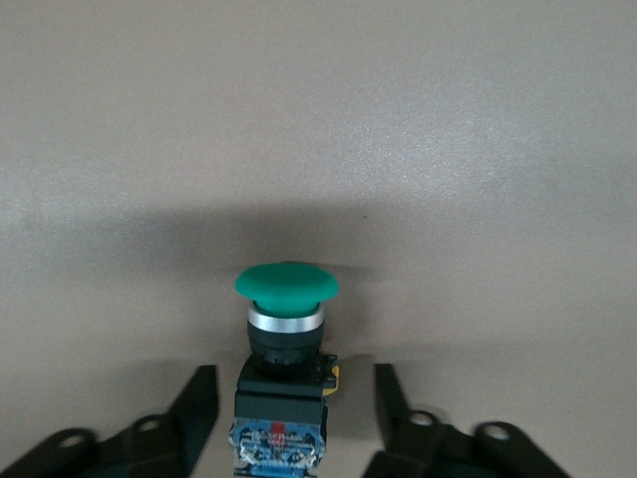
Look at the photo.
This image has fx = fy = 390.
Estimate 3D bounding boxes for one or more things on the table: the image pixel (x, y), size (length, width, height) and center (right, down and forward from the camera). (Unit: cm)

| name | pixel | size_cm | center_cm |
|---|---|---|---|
| green push button switch | [281, 290] | [3.7, 1.7, 2.2] | [-1.1, 1.9, 15.0] |

